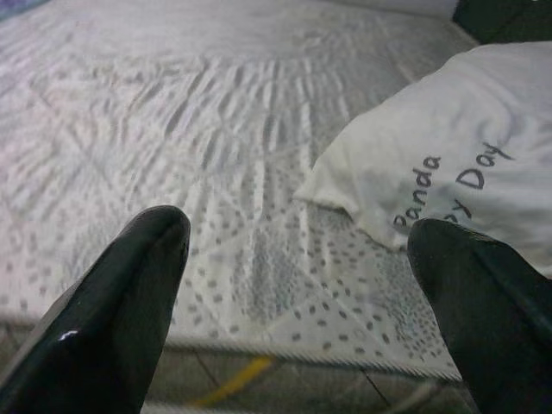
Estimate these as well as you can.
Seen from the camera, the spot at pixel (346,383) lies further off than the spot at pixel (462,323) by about 20.9cm.
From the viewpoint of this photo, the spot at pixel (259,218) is 39.2cm away.
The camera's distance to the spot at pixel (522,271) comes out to 6.8cm.
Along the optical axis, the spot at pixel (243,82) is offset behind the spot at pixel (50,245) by 32.0cm.
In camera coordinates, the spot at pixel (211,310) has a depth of 30.2cm.
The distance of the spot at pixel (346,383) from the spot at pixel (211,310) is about 12.7cm.
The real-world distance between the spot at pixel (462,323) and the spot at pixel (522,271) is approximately 1.8cm.
